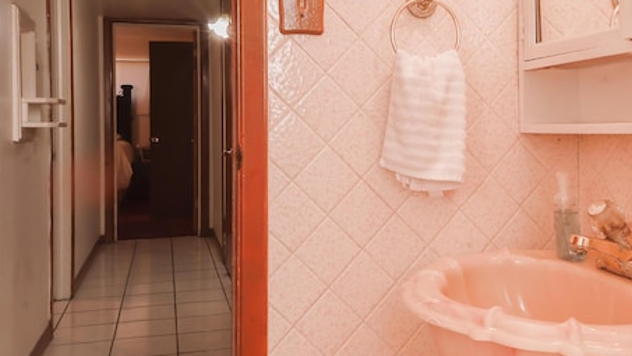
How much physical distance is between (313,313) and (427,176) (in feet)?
1.52

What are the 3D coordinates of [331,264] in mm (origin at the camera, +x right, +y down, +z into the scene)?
(41, 226, 1497)

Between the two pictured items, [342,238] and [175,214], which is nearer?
[342,238]

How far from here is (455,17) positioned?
1534mm

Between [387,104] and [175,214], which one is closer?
[387,104]

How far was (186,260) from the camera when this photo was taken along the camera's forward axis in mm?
4947

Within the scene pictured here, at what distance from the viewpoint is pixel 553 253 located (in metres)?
1.47

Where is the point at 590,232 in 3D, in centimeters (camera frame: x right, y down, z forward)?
(78, 15, 158)

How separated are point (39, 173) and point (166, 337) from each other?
3.52 ft

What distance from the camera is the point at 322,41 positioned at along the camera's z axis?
147 cm

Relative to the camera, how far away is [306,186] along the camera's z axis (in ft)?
4.83

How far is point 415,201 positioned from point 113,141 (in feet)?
16.6

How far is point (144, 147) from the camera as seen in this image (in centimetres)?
941

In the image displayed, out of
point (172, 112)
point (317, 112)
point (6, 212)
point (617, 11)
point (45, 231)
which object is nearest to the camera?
point (617, 11)

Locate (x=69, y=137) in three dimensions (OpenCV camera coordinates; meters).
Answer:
(-1.73, -0.29, 4.11)

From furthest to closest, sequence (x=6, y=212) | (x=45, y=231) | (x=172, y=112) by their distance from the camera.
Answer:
1. (x=172, y=112)
2. (x=45, y=231)
3. (x=6, y=212)

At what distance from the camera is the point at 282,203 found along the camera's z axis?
1.46m

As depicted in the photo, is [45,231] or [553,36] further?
[45,231]

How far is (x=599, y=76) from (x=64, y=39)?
3.58 m

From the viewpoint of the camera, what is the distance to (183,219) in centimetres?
669

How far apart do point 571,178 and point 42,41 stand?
2799 millimetres

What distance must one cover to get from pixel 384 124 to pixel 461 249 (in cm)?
42

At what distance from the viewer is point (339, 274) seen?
59.2 inches
